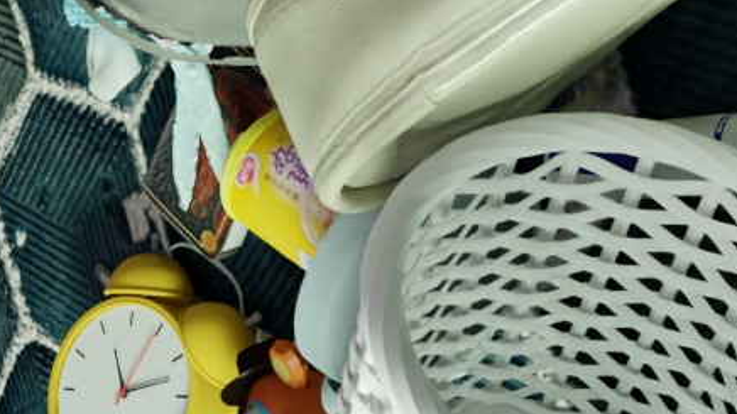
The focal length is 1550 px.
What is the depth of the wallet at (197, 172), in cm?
84.7
